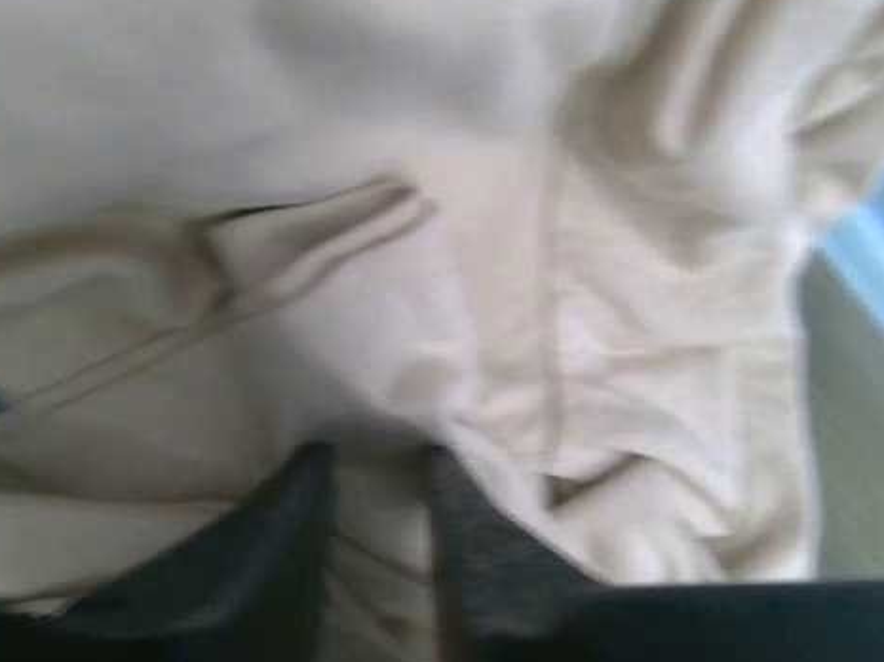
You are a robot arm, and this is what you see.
Input: Give me the fingertip distance to the tan cloth near (597, 122). I need it in millimeters.
Output: I estimate 79 millimeters.
